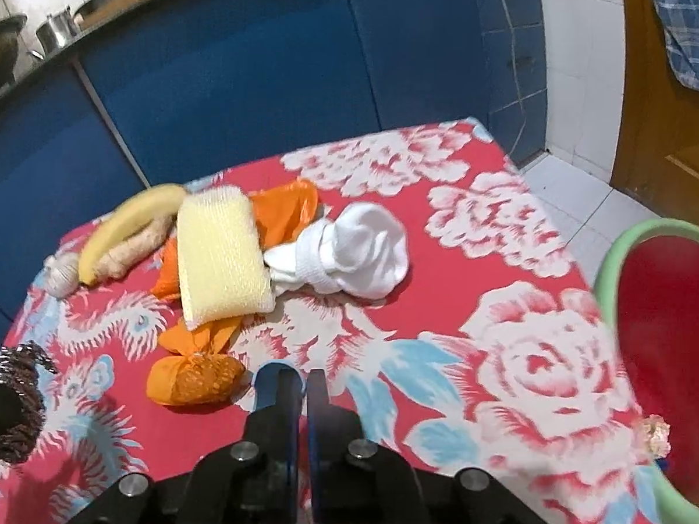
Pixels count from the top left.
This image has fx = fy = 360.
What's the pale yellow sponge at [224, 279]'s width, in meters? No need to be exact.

Approximately 0.05 m.

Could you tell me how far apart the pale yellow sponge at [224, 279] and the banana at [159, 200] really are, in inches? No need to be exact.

7 in

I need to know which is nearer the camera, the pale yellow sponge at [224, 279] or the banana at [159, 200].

the pale yellow sponge

